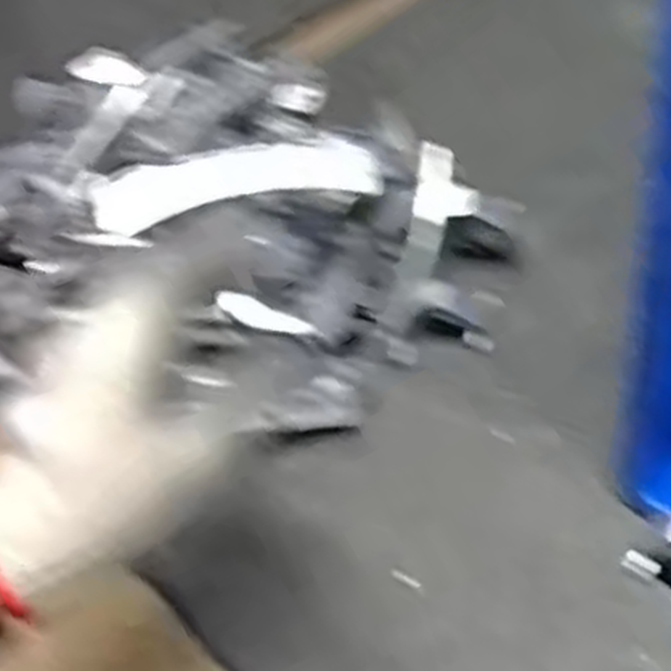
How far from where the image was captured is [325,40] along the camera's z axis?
1040mm

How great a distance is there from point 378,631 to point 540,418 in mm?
163

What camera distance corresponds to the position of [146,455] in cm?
46.3

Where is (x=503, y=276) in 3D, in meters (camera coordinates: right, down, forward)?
(0.111, -0.039, 0.772)

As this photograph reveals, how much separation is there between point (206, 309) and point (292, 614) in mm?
169

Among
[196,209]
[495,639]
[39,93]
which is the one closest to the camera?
[495,639]

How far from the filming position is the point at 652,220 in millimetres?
498

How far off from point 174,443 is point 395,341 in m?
0.275

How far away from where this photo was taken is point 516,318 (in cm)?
73.4

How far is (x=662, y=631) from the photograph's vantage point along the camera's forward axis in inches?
22.61

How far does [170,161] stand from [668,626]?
37.5cm

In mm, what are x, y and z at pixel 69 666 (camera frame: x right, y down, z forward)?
(-131, 163, 588)

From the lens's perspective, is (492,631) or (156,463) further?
(492,631)

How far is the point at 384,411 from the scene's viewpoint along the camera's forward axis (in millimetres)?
702

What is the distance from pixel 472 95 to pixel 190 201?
1.212 ft

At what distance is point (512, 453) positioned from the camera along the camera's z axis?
2.192 feet

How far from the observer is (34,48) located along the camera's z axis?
44.26 inches

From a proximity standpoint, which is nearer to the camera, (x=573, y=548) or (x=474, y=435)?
(x=573, y=548)

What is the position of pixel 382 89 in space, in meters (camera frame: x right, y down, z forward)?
(0.039, -0.201, 0.943)

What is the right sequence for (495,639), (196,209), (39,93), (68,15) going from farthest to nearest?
1. (68,15)
2. (39,93)
3. (196,209)
4. (495,639)

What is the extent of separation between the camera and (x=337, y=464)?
68.0 centimetres

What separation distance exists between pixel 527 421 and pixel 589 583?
4.43 inches

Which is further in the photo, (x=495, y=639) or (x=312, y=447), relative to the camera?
(x=312, y=447)
